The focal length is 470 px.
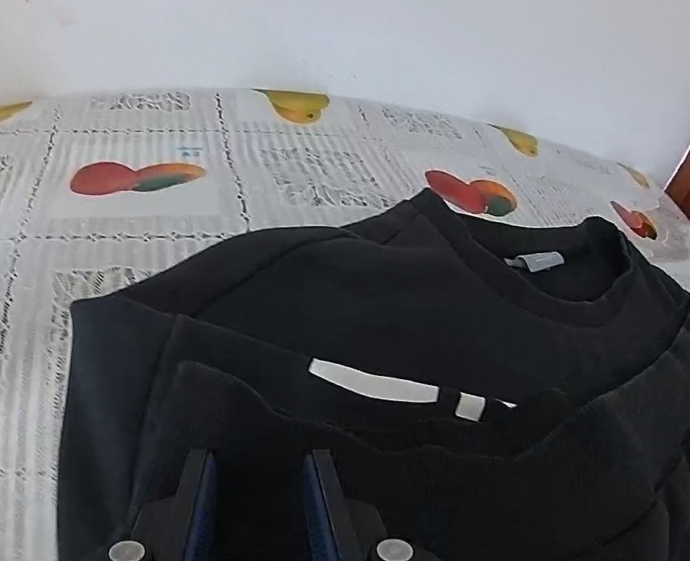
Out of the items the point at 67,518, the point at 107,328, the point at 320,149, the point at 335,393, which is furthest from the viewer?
the point at 320,149

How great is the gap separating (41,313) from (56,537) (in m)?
0.10

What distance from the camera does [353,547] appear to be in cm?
7.5

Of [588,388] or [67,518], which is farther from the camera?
[588,388]

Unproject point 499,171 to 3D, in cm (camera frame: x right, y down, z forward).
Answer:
(13.8, -9.8, 39.2)

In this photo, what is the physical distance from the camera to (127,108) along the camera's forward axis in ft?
1.00

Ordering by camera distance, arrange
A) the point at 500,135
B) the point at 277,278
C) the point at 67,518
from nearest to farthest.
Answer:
the point at 67,518 < the point at 277,278 < the point at 500,135

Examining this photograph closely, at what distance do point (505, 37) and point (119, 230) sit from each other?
0.39 metres

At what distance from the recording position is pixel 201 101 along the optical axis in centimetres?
33.2

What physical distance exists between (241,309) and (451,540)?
12.6cm

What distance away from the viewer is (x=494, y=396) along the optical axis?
0.21 metres

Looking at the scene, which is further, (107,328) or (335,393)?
(335,393)

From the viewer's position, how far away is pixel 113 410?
0.14 metres

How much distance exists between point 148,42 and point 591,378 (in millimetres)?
378

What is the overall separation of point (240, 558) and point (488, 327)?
167mm

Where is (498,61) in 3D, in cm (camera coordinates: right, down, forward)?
(16.1, -22.1, 41.6)

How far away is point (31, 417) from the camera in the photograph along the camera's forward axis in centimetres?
14.6

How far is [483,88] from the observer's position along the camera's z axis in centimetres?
43.8

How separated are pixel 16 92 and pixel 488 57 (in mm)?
424

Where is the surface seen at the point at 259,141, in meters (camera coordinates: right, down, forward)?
(-0.056, -0.098, 0.314)

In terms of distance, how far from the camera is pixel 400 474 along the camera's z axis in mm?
147

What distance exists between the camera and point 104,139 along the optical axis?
0.27 metres

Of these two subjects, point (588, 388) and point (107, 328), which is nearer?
point (107, 328)
